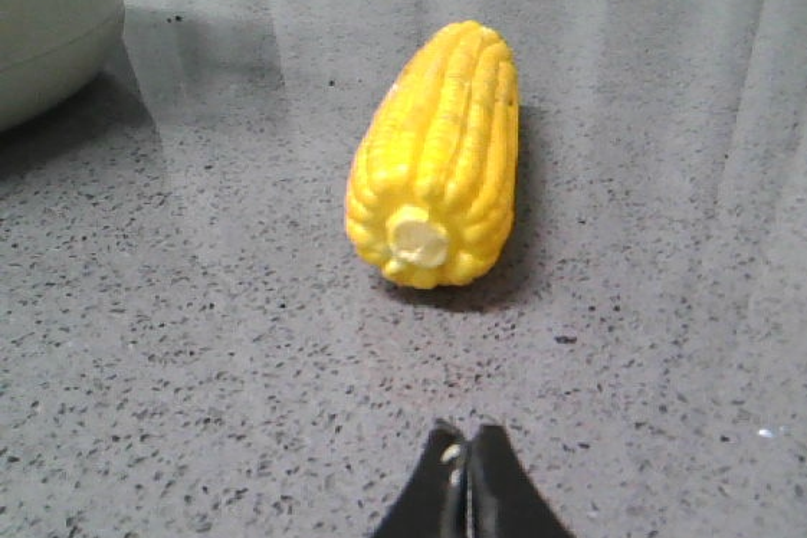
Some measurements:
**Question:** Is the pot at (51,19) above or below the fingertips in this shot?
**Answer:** The pot at (51,19) appears above the fingertips in the shot.

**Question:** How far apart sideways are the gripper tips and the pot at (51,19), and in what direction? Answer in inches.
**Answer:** Around 6.3 in left.

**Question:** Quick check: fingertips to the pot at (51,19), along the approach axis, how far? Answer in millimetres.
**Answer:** About 201 mm, forward only.

